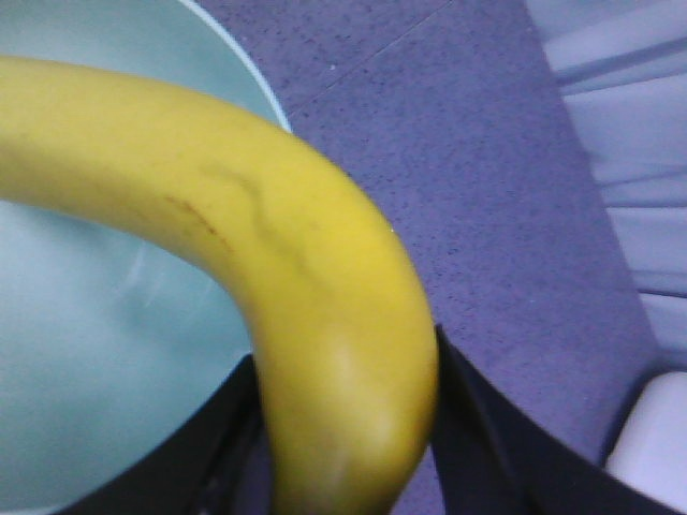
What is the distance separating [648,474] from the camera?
1.748 ft

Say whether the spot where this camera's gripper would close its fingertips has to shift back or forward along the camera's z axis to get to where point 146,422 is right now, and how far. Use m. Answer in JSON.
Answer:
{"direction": "forward", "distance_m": 0.107}

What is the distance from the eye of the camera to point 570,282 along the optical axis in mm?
551

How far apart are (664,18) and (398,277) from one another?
0.454m

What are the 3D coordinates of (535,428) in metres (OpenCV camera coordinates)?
(0.029, 0.028, 0.080)

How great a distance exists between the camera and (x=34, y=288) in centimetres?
24.8

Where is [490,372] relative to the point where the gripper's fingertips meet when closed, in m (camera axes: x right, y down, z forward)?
(0.130, 0.082, 0.356)

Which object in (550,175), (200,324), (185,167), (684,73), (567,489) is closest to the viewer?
(567,489)

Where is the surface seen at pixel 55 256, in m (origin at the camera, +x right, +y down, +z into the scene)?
(-0.136, 0.006, 0.254)

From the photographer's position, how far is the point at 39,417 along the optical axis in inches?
8.62

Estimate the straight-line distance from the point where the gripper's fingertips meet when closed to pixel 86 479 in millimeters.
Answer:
138

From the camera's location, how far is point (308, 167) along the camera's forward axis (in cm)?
10.2

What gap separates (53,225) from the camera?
0.833 feet

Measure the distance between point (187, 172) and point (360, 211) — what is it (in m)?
0.033

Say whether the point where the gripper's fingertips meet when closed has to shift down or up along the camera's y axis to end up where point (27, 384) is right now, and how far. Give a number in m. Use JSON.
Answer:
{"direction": "down", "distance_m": 0.028}

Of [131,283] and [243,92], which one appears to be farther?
[131,283]

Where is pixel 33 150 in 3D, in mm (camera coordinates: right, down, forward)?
(-59, -18, 103)

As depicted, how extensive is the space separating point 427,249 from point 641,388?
15.97 inches

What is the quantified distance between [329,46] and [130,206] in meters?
0.296

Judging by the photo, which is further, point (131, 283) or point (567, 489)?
point (131, 283)

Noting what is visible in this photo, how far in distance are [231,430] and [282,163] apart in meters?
0.048

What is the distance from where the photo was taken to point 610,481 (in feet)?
0.218

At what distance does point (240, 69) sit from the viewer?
22.6 centimetres

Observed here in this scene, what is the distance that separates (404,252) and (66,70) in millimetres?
79

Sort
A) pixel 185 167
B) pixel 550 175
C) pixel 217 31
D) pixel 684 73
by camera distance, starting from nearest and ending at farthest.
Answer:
pixel 185 167
pixel 217 31
pixel 684 73
pixel 550 175

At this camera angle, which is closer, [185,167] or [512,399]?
[185,167]

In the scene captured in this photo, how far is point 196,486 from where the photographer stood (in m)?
0.067
